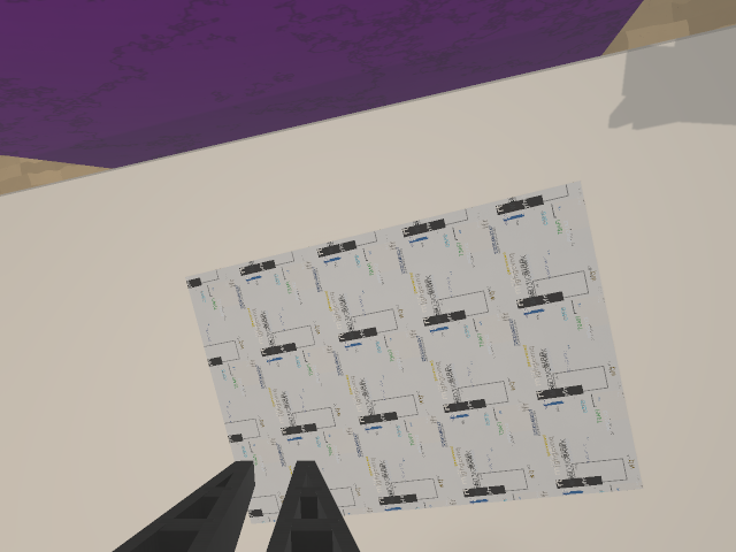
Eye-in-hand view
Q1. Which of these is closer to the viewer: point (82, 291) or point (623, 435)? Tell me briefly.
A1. It looks like point (623, 435) is nearer.

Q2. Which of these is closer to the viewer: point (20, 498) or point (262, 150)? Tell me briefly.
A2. It looks like point (262, 150) is nearer.

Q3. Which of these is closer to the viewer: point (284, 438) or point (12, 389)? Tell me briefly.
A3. It looks like point (284, 438) is nearer.

